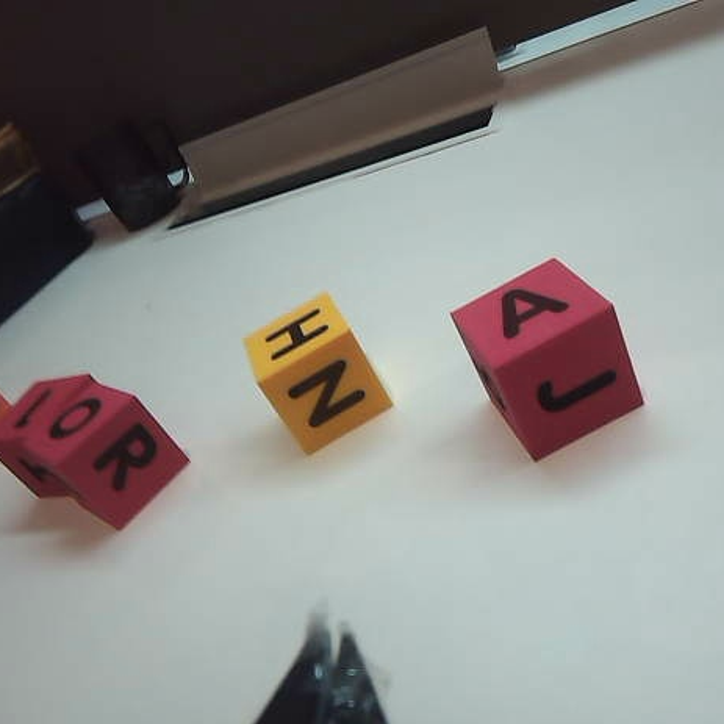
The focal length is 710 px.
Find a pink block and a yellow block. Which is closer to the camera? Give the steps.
Pink block: pixel (548, 357), depth ≈ 26.2 cm
Yellow block: pixel (316, 374), depth ≈ 33.2 cm
Comparison: 26.2 < 33.2
Closer: pink block
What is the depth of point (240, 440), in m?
0.388
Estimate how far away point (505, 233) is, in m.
0.444
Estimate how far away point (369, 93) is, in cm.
69.7
